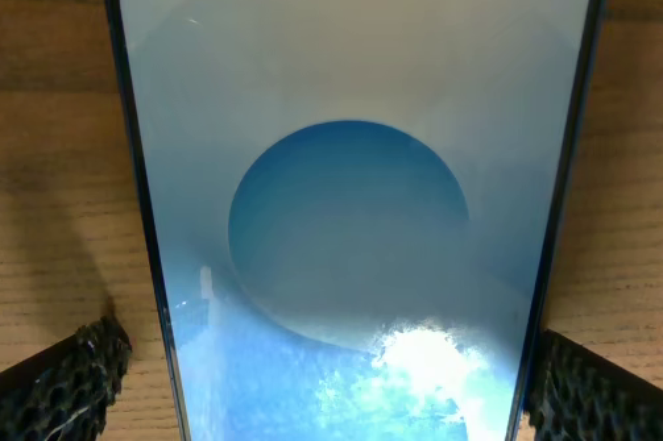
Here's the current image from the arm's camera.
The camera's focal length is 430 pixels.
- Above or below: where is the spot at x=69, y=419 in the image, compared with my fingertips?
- Below.
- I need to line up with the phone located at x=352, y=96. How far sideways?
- 0.2 inches right.
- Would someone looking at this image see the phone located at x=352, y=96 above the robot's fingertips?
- Yes.
